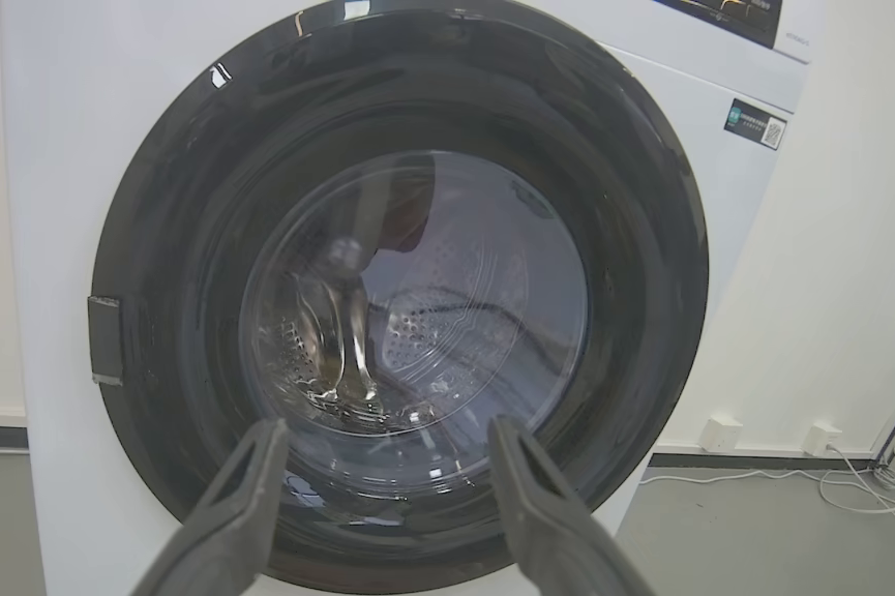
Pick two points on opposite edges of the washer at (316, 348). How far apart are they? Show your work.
Actual span ≈ 54.5 cm
Endpoints: (23, 348), (695, 348)
Apparent span = 695 − 23 = 672 px
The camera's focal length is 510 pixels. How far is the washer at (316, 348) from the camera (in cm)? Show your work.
Depth = focal length × actual span / apparent span = 510 × 54.5 / 672 = 41.4 cm
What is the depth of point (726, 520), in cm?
108.4
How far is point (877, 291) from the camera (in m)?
1.179
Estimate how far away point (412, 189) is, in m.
0.388
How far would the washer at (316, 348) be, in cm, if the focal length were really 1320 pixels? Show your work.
Depth = focal length × actual span / apparent span = 1320 × 54.5 / 672 = 107.1 cm
